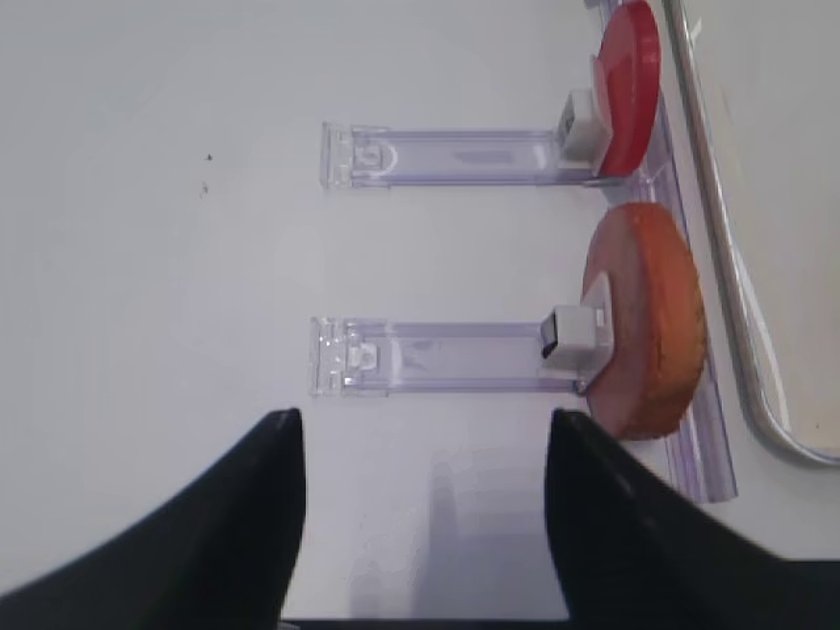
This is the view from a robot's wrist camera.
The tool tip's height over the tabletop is 174 millimeters.
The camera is 297 millimeters above the tabletop.
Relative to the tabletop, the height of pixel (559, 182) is 0 millimeters.
